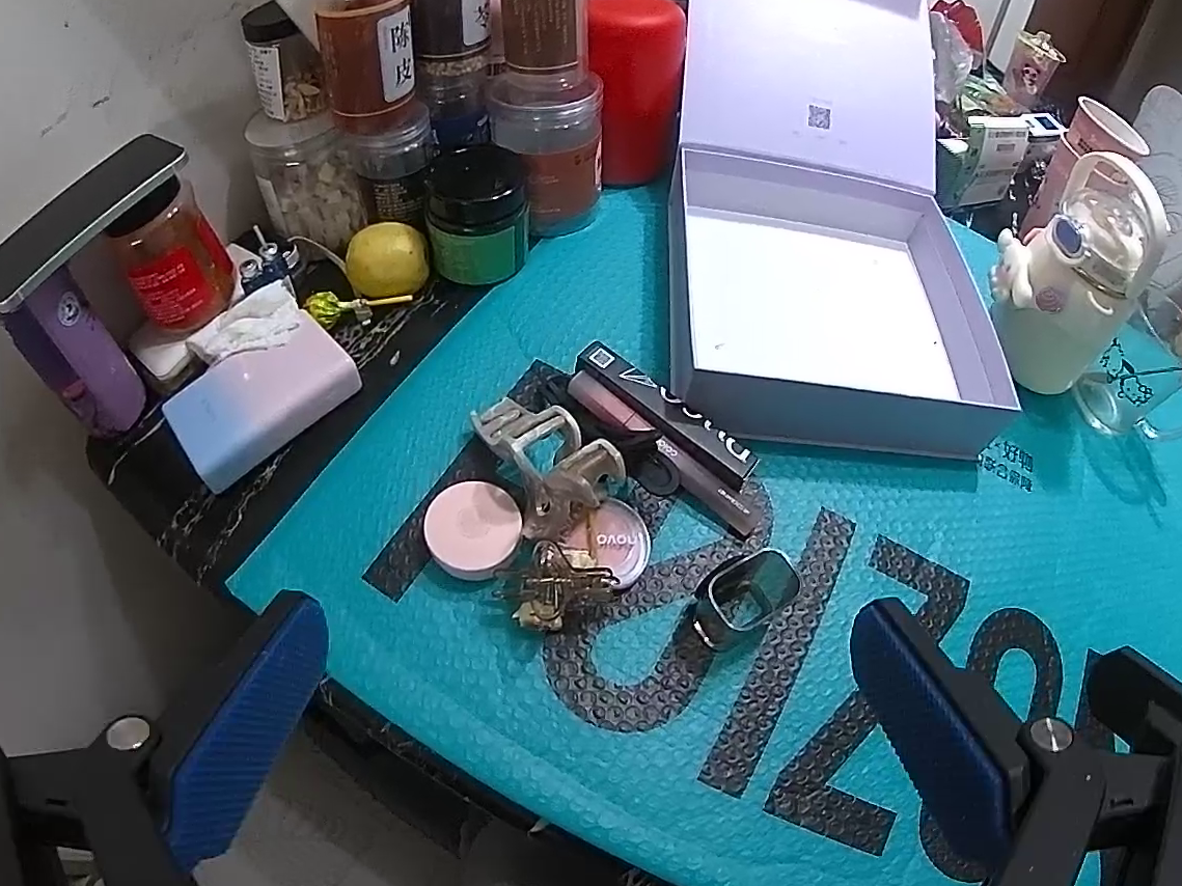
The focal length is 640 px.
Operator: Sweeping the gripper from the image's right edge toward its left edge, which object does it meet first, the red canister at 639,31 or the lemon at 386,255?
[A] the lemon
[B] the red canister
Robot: B
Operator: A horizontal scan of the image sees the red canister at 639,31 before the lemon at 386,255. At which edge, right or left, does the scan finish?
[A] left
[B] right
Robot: A
